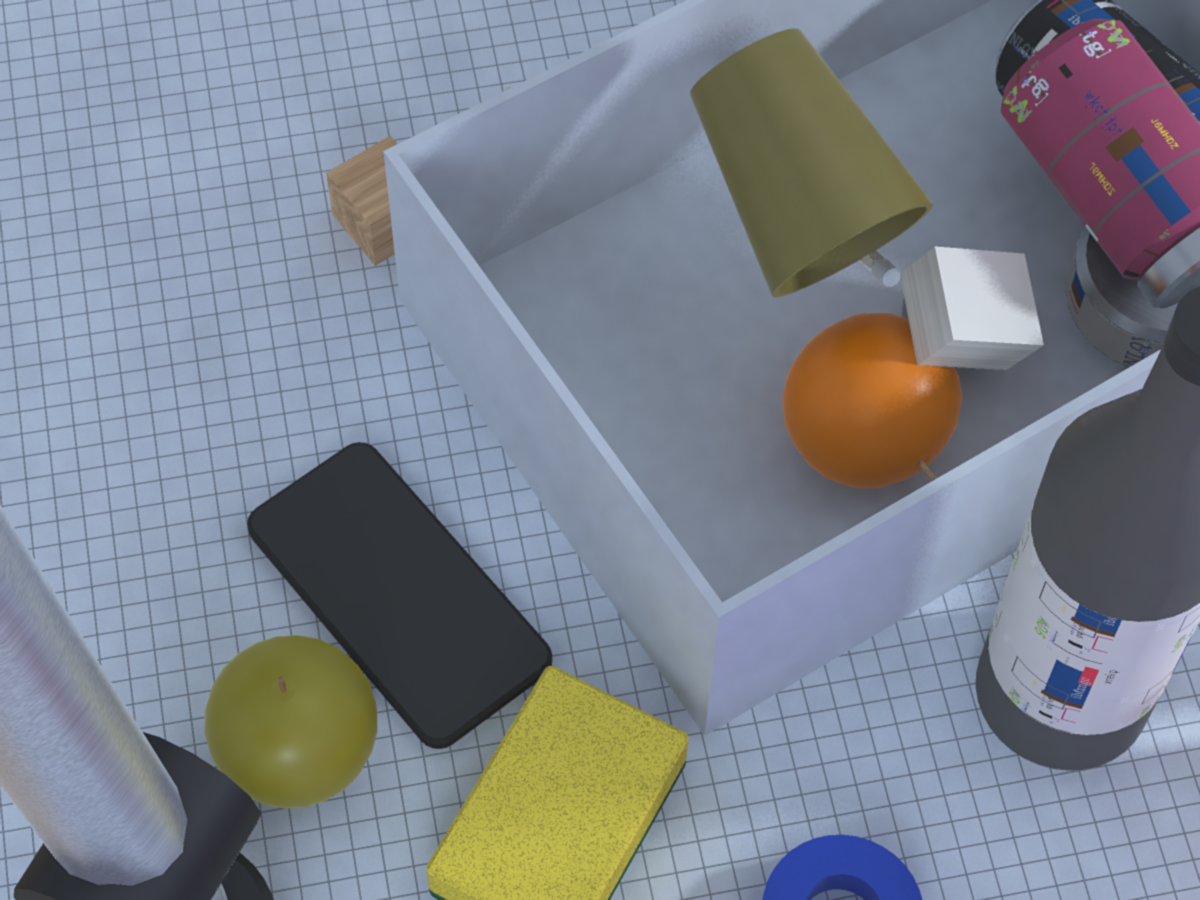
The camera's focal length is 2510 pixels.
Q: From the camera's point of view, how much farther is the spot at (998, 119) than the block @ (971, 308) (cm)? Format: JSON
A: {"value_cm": 16.9}
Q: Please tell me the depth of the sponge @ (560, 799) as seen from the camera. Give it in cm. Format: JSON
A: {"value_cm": 103.1}
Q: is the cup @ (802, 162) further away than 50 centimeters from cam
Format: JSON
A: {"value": true}
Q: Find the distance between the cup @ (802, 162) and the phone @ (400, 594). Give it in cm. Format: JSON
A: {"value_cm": 25.8}
